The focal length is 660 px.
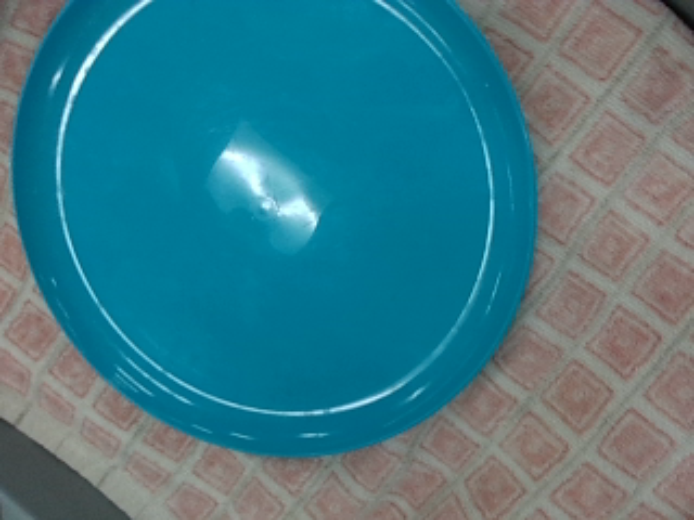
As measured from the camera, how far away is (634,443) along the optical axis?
0.685ft

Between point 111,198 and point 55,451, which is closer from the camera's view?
point 111,198

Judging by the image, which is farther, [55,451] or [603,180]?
[55,451]

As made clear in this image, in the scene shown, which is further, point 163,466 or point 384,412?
point 163,466

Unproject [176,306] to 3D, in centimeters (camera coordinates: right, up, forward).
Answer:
(-6.5, -1.7, 23.8)

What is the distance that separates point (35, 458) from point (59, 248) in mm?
88

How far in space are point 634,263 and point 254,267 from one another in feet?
0.406

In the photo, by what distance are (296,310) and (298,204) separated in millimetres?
37

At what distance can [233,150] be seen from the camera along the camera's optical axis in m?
0.221

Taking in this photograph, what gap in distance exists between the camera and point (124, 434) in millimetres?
260

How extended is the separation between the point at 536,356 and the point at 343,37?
11.9cm

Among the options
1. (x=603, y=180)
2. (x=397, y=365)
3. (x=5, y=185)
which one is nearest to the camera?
(x=603, y=180)

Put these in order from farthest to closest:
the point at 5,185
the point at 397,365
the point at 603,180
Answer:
the point at 5,185 > the point at 397,365 > the point at 603,180

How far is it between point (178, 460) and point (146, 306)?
0.211ft

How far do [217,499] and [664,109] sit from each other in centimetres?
20.8

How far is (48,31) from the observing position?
8.41 inches

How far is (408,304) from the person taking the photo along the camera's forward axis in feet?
0.719

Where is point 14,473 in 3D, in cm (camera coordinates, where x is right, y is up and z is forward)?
(-13.1, -8.2, 25.3)

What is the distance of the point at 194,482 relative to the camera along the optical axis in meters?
0.260

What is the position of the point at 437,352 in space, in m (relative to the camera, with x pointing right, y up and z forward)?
(0.026, -0.031, 0.219)

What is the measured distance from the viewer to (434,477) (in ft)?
0.770

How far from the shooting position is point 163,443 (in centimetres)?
25.9

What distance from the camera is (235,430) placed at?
9.47 inches
